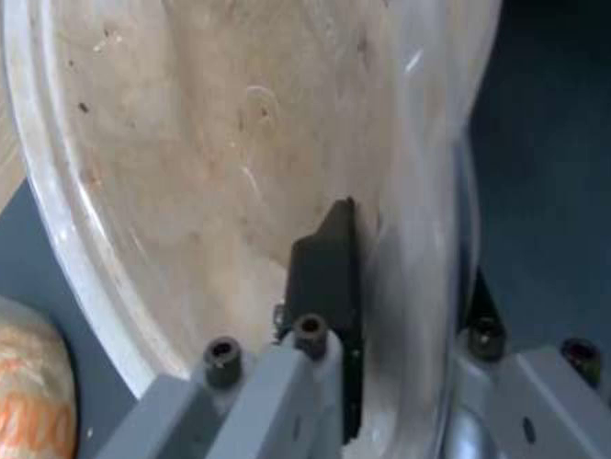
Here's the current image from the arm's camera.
| the bowl at (198, 94) depth from viewpoint | 174mm |
| the point at (535, 22) depth from viewpoint | 133mm |
| the point at (524, 22) depth from viewpoint | 135mm |
| the point at (5, 208) depth from viewpoint | 258mm |
| the point at (545, 34) depth from viewpoint | 131mm |
